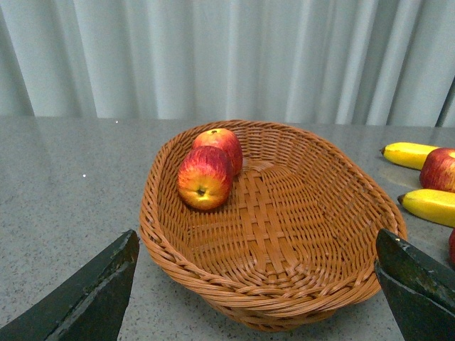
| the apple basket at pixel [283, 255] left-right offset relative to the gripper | Right 0.05 meters. |
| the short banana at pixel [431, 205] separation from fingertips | 0.34 meters. |
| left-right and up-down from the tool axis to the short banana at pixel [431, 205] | Right 0.24 meters and down 0.14 meters. |
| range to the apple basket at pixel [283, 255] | 0.28 meters. |
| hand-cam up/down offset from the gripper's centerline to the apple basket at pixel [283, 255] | Down 0.14 meters. |
